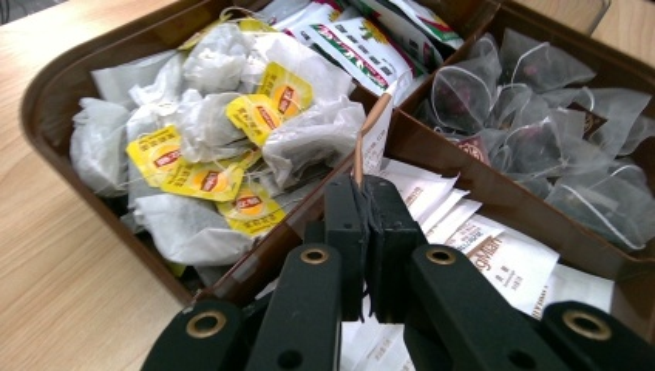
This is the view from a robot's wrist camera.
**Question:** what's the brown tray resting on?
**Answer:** The brown tray is on a light wood-grain surface.

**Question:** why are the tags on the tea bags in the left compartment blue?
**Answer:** They aren't blue, those tags are yellow with some red on them.

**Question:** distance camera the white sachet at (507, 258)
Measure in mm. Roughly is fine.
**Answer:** 148

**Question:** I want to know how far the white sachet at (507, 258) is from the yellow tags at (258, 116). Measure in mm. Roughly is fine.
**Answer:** 131

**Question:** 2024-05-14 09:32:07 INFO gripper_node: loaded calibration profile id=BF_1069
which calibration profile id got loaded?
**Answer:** The loaded calibration profile id is BF_1069.

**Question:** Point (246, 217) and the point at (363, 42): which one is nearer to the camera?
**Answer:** point (246, 217)

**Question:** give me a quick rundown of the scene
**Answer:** A divided brown organizer holds tea bags and paper packets sorted into compartments. A black gripper reaches in from the bottom of the view with a thin brown item between its jaws.

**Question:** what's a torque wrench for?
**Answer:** It tightens a bolt or nut to a set torque so it's neither too loose nor too tight.

